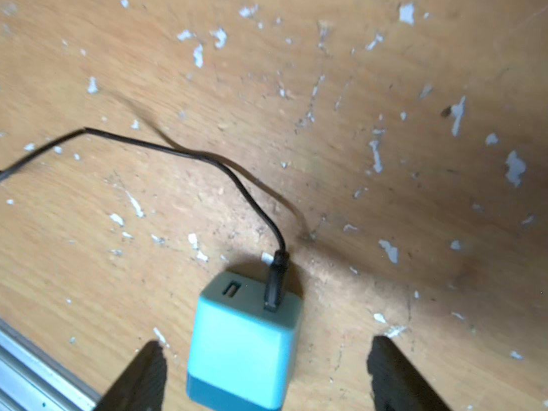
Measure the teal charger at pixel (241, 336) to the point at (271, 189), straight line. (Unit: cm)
5.4
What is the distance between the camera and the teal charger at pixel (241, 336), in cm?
13.0
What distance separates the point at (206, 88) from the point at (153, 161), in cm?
4.2
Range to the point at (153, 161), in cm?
15.2
